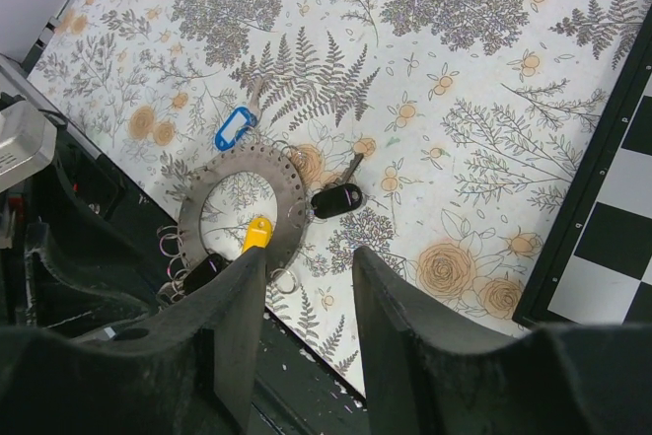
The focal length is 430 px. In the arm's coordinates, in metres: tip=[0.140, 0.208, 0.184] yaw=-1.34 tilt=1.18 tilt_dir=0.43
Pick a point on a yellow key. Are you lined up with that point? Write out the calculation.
Yellow key: pixel (258, 235)
Where the gripper would land if it went straight down: (420, 287)
Offset right in the image ≈ -0.134 m
Offset up in the image ≈ 0.049 m
Image right, in the arm's axes = (cos(yaw), sin(yaw)) = (cos(-1.34), sin(-1.34)) = (0.229, -0.973)
Image up, in the arm's axes = (-sin(yaw), cos(yaw)) = (0.973, 0.229)
Move = offset right * image right + offset up * image up = -0.134 * (0.229, -0.973) + 0.049 * (0.973, 0.229) = (0.017, 0.142) m
Goal = tip + move = (0.140, 0.208) + (0.017, 0.142) = (0.157, 0.350) m
Distance to move = sqrt(0.017^2 + 0.142^2) = 0.143 m
Lined up (within 0.02 m)? 0.143 >= 0.02, so no
